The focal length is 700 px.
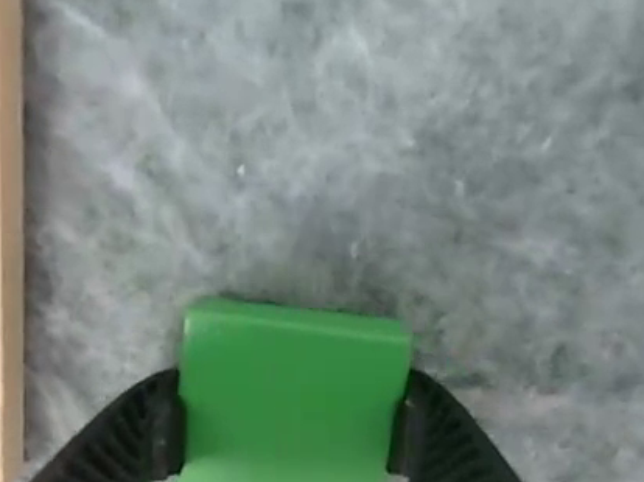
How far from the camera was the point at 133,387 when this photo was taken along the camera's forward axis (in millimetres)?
111

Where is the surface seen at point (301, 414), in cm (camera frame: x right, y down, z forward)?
(-0.3, 2.6, 10.6)

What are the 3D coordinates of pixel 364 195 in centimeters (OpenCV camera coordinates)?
(0.7, -0.7, 11.0)

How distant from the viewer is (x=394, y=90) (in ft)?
0.346

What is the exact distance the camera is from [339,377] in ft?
0.341

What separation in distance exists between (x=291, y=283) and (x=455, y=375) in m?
0.032

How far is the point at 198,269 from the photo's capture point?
0.112m

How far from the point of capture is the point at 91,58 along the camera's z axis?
0.102 metres

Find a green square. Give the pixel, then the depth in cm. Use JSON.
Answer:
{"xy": [288, 411], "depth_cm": 10.5}

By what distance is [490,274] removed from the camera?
4.50 inches

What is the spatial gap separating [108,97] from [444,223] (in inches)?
2.14

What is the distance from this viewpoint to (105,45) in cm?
10.2

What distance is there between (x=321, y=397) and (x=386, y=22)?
0.055m

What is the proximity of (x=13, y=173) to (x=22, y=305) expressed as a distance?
0.022 meters

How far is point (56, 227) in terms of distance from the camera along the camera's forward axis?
109 mm
